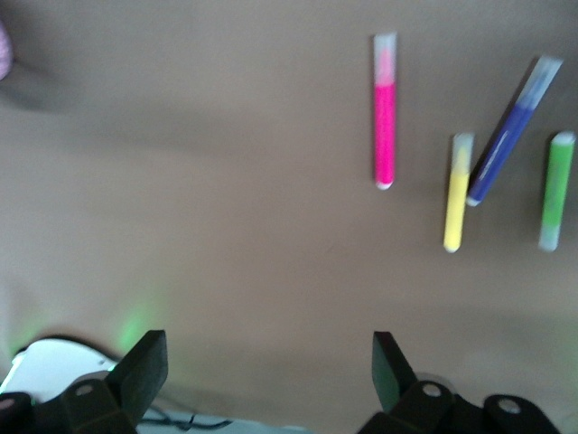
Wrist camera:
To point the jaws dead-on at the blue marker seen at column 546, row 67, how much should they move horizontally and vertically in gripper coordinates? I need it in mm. Move the gripper 201 millimetres right and 168 millimetres up.
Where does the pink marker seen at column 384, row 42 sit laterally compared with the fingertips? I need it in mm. Something like 79 millimetres right.
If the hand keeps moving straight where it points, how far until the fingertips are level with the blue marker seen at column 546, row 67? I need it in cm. The blue marker seen at column 546, row 67 is 11.1 centimetres ahead.
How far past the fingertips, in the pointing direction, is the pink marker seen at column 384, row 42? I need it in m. 0.111 metres.
